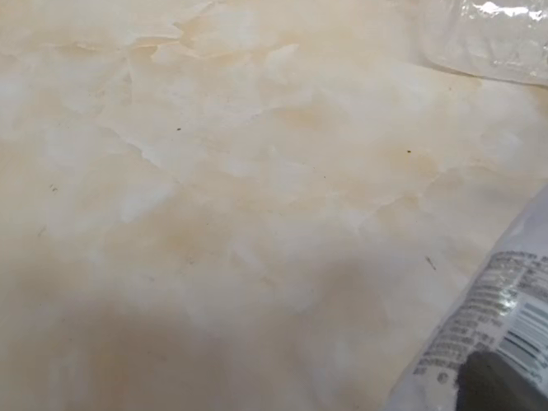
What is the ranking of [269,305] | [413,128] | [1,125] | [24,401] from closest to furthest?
[24,401]
[269,305]
[1,125]
[413,128]

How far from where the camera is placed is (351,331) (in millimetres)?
197

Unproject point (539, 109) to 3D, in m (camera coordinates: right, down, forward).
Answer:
(0.112, -0.041, 0.256)

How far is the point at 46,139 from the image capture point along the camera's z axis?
0.220 m

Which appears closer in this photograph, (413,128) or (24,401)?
(24,401)

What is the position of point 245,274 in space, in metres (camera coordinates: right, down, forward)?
(-0.011, 0.021, 0.202)

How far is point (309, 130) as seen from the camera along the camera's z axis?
236 mm

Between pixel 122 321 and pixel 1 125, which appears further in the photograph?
pixel 1 125

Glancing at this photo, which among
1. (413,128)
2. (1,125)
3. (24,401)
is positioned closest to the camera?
(24,401)

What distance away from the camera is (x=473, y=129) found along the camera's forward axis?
0.247m

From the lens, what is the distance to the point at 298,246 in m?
0.209

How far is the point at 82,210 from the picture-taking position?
0.677ft

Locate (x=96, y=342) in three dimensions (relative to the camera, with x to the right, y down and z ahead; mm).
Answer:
(-58, 40, 184)

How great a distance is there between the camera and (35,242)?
0.198m

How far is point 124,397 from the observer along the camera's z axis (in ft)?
0.582

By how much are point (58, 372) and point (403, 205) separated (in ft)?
0.437

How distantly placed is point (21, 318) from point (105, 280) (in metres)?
0.030

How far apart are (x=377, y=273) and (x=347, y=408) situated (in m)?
0.044

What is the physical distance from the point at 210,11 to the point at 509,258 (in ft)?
0.571

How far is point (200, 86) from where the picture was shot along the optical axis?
243 mm

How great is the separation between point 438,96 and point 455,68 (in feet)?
0.067

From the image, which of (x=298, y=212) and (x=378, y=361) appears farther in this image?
(x=298, y=212)

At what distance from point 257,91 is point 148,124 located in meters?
0.051
